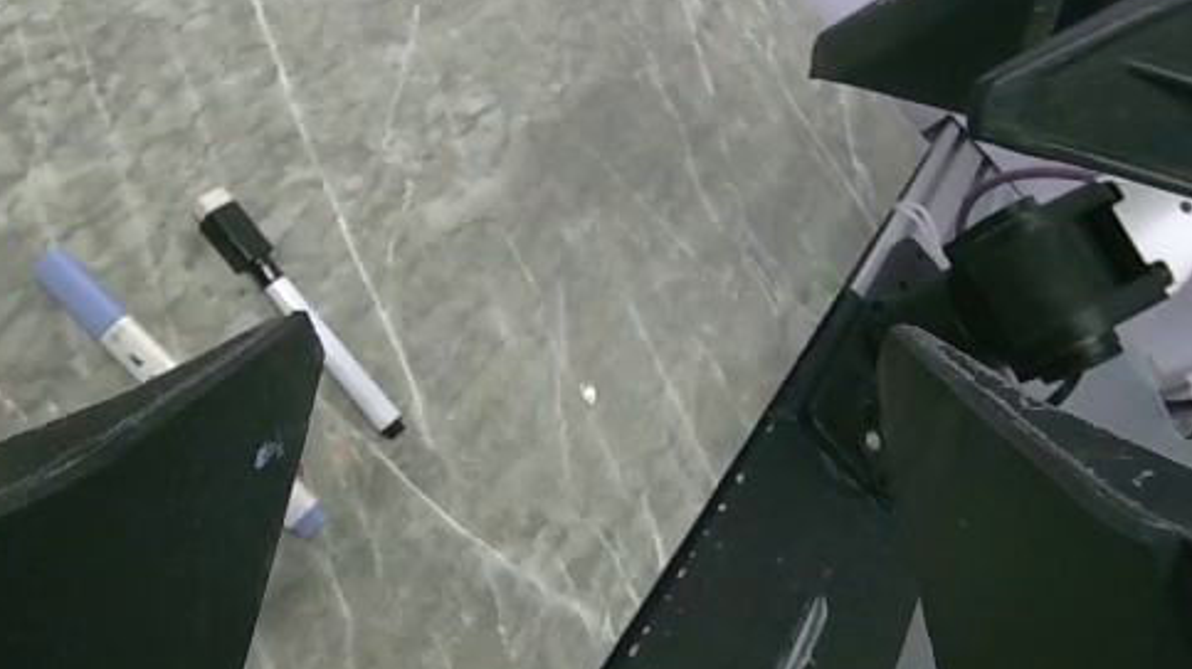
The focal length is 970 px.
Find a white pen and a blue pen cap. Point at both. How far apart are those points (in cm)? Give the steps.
White pen: at (230, 228), depth ≈ 34.4 cm
Blue pen cap: at (72, 285), depth ≈ 30.3 cm
Offset across the image ≈ 3.8 cm
Depth offset = 34.4 - 30.3 = 4.1 cm
Total distance = sqrt(offset across the image^2 + depth offset^2) = sqrt(3.8^2 + 4.1^2) = 5.6 cm
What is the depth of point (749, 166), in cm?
58.0
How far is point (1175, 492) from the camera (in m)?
0.08
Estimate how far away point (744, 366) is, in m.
0.49
